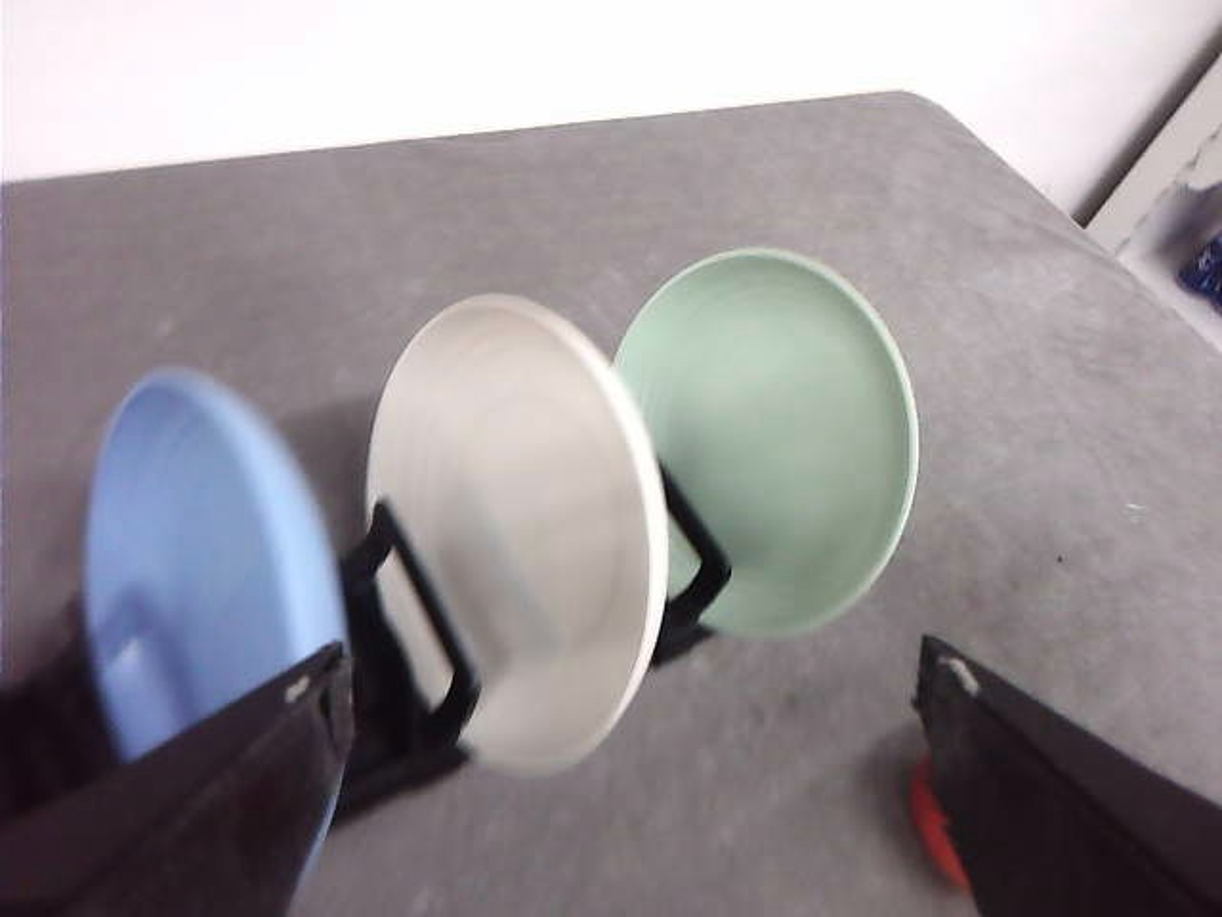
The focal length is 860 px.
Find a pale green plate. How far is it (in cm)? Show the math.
Location: (766, 373)
Edges: (724, 255), (841, 610)
Apparent size = sqrt((841 - 724)^2 + (610 - 255)^2) = 374 px
Physical size ≈ 19.5 cm
Depth = focal length * physical size / apparent size = 860 * 19.5 / 374 = 44.8 cm
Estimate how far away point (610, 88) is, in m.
0.794
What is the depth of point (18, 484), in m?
0.457
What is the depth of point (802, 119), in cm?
92.0
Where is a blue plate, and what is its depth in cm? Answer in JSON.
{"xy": [210, 562], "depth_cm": 37.0}
